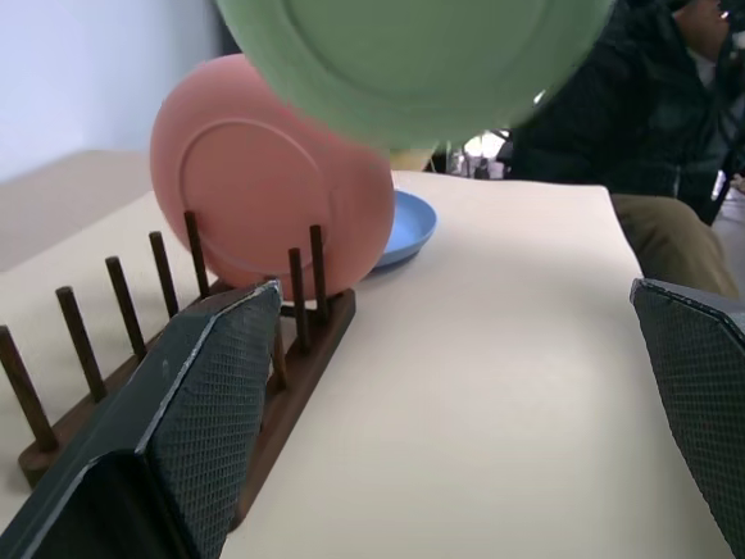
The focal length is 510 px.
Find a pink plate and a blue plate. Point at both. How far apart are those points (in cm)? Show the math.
Pink plate: pixel (260, 173), depth ≈ 34.4 cm
Blue plate: pixel (414, 222), depth ≈ 55.9 cm
Gap in the image plane ≈ 10.6 cm
Depth gap = 55.9 - 34.4 = 21.5 cm
Distance = sqrt(gap in the image plane^2 + depth gap^2) = sqrt(10.6^2 + 21.5^2) = 24.0 cm
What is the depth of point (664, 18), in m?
0.935
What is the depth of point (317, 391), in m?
0.329
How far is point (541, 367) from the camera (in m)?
0.357
